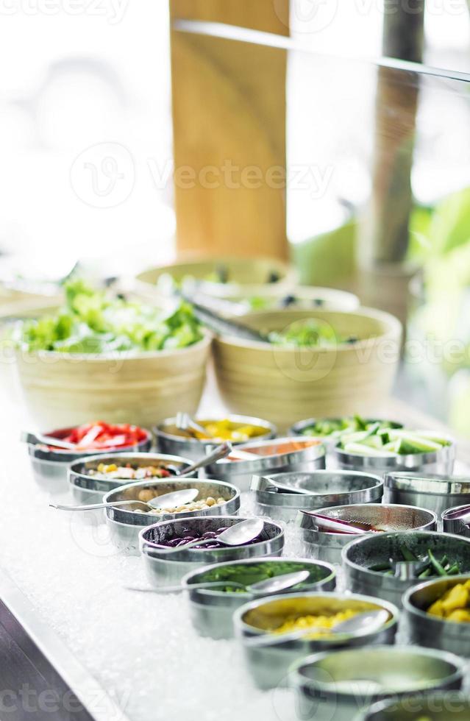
Say which is more distant from the camera: the metal spoon at (x=249, y=588) or the serving tong at (x=222, y=322).
Answer:
The serving tong.
Measure the metal serving bowl at (x=293, y=650) for me, longest side.
Answer:
15 cm.
I want to know how far the metal serving bowl at (x=293, y=650) is from the camera.
Answer:
122 cm.
how far the metal serving bowl at (x=293, y=650) from the metal spoon at (x=249, y=588)
Answer:
12 cm.
